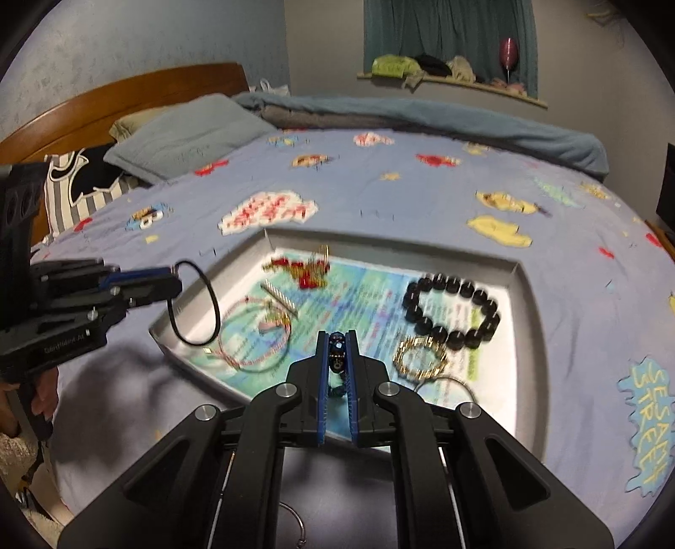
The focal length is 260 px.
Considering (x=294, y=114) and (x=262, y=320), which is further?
(x=294, y=114)

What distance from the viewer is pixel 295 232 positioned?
29.7 cm

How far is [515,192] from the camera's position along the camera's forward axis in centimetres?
43.4

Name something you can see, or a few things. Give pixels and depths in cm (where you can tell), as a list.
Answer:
- dark blue bead bracelet [338,351]
- thin ring [295,524]
- wooden headboard [127,97]
- grey tray [523,279]: 18.9 cm
- pink cord bracelet [253,334]
- black bead bracelet [452,313]

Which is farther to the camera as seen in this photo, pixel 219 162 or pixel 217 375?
pixel 219 162

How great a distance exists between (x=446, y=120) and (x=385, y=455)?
1.121 metres

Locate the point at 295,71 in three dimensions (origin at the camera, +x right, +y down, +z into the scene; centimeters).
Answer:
(-35.5, -190.1, 183.9)

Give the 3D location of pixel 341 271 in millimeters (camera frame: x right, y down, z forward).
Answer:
(8, -5, 275)

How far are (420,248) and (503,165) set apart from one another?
620 mm

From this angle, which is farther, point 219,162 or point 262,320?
point 219,162

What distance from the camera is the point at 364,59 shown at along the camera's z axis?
5.252 feet

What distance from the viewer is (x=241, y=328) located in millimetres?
222

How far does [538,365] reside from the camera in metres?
0.127

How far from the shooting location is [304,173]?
1.850 ft

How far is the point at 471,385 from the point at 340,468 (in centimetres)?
10.5

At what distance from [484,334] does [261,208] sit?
1.242 feet

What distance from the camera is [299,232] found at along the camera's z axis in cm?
29.5

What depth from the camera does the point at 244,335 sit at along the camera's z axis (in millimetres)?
215
